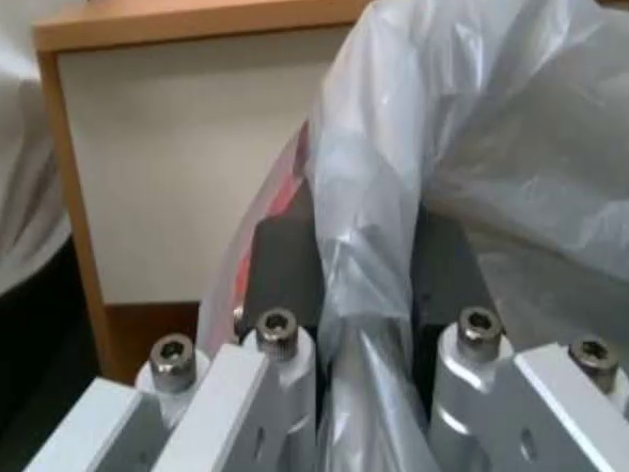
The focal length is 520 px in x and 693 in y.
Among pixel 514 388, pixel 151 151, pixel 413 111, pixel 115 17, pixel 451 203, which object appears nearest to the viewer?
pixel 514 388

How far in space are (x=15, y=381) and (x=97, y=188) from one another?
156 mm

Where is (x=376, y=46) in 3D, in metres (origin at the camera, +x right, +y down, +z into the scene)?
(0.014, -0.032, 0.115)

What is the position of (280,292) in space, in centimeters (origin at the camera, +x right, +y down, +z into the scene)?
(-0.7, 0.8, 10.7)

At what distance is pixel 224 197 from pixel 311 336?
0.27 metres

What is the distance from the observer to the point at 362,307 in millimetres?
100

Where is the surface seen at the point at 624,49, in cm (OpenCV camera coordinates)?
(7.1, -3.2, 11.9)

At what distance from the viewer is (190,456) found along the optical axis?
7.1 centimetres

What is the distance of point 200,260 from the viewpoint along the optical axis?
1.242 ft

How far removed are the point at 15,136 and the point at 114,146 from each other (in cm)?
10.9

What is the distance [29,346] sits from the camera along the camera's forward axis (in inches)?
17.14

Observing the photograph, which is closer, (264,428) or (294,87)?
(264,428)

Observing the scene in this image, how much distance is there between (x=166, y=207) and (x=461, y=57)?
28.5cm

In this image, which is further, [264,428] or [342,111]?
[342,111]

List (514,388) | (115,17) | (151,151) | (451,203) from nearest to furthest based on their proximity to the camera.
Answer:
(514,388), (451,203), (115,17), (151,151)

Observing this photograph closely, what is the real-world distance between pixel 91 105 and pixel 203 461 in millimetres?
318

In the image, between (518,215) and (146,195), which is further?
(146,195)

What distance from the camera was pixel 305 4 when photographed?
0.968 ft

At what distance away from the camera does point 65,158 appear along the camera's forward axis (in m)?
0.36

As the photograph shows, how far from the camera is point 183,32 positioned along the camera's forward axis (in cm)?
30.5

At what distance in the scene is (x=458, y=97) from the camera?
0.387 ft

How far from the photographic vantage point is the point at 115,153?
13.96 inches

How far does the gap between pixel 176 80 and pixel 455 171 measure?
0.804 feet
